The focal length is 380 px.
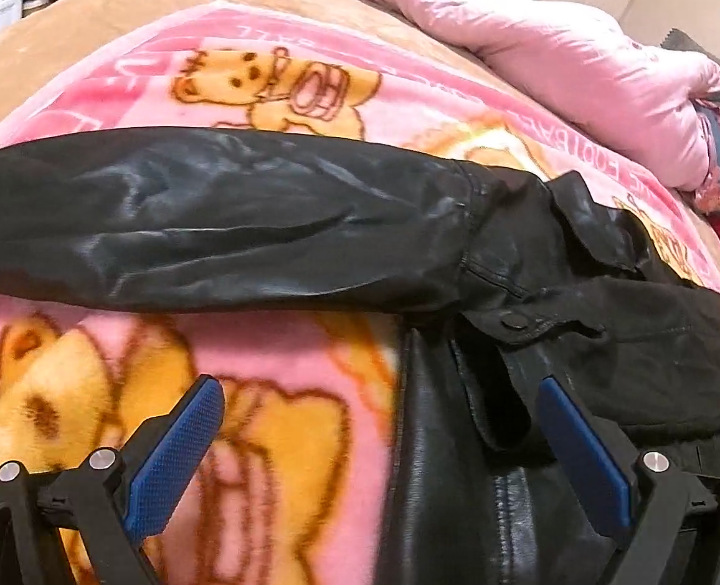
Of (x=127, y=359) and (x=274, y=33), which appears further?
(x=274, y=33)

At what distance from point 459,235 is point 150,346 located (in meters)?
0.199

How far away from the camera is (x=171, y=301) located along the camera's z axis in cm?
16.4

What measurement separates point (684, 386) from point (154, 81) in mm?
565

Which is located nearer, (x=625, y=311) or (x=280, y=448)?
(x=280, y=448)

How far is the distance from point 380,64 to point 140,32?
0.337 metres

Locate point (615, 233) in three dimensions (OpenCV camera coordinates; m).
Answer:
(0.305, -0.067, 0.381)

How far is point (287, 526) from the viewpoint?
0.140 metres

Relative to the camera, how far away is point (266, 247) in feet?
0.650

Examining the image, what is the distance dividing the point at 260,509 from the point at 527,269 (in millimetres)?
247

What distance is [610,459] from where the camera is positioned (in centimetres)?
6.6

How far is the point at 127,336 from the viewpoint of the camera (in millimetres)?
155

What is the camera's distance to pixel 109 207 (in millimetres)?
174

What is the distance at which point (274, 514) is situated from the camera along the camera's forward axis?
142 millimetres

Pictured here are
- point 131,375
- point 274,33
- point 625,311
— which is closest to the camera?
point 131,375

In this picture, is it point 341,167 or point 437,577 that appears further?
point 341,167

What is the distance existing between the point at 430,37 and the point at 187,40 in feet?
2.150

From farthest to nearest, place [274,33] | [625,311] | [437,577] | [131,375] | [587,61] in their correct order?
[587,61] > [274,33] > [625,311] > [131,375] > [437,577]

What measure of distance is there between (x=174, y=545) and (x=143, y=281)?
11.9 cm

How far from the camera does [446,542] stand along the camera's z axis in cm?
13.9

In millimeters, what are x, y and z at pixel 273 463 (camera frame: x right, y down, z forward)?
(-39, 76, 156)

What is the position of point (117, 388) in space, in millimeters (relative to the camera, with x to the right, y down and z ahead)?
(-110, 44, 144)

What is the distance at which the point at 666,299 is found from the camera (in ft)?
0.969
